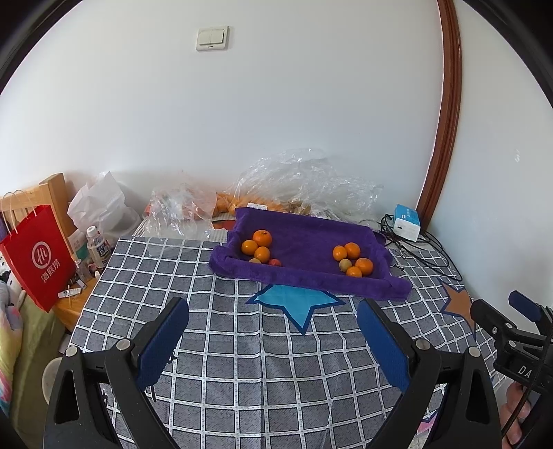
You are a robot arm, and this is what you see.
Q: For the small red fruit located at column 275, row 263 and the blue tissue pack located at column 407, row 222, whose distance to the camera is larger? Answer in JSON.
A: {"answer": "blue tissue pack"}
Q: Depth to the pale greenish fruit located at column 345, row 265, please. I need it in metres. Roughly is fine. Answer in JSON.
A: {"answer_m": 0.42}
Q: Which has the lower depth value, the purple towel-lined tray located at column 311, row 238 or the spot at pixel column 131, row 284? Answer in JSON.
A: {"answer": "spot at pixel column 131, row 284"}
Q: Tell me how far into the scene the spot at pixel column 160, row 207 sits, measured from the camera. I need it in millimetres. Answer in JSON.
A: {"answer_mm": 463}
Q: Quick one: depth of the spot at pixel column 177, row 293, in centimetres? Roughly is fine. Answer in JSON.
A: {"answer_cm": 34}
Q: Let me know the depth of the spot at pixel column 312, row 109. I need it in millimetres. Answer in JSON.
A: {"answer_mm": 516}
